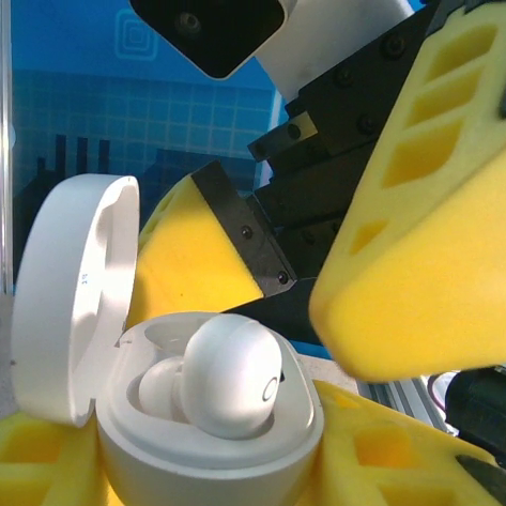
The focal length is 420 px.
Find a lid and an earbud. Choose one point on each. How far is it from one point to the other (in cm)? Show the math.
Lid: at (76, 277), depth ≈ 6.2 cm
Earbud: at (223, 389), depth ≈ 6.6 cm
Gap across the image ≈ 2.8 cm
Depth gap = 6.6 - 6.2 = 0.4 cm
Distance = sqrt(gap across the image^2 + depth gap^2) = sqrt(2.8^2 + 0.4^2) = 2.8 cm
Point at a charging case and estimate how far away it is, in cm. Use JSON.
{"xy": [195, 475], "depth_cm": 6.2}
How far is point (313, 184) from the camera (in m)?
0.150
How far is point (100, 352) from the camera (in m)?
0.087
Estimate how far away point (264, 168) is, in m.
0.686
